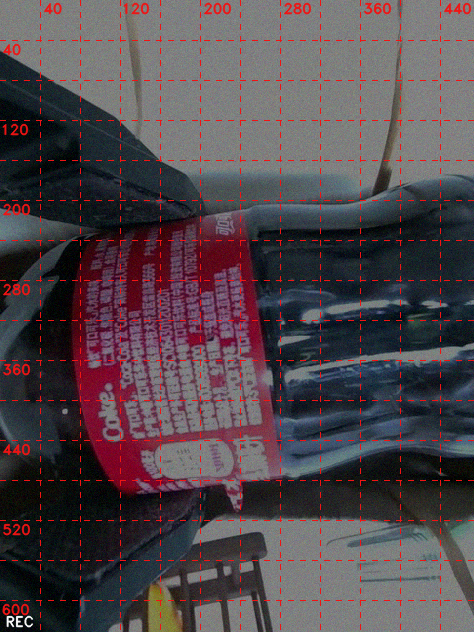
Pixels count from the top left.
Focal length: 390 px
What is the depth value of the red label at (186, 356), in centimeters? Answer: 6.3 centimeters
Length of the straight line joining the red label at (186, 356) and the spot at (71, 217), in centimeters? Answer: 4.1 centimeters
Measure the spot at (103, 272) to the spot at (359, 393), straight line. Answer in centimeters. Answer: 5.1 centimeters
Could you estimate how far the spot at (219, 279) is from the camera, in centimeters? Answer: 6.6 centimeters
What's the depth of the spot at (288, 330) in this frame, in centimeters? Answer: 6.5 centimeters
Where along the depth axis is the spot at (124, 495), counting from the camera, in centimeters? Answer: 7.9 centimeters
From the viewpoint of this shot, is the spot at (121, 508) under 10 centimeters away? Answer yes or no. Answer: yes
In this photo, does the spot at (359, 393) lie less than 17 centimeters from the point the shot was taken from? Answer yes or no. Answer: yes
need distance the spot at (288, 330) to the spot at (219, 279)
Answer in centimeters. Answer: 1.4 centimeters
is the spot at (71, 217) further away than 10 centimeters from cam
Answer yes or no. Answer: no
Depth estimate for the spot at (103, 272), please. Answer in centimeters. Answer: 7.1 centimeters
